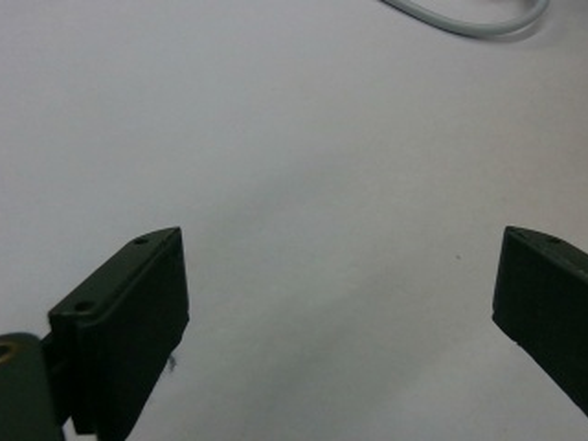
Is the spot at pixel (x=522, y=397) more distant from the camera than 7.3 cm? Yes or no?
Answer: Yes
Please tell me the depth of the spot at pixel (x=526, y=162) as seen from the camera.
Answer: Depth: 7.8 in.
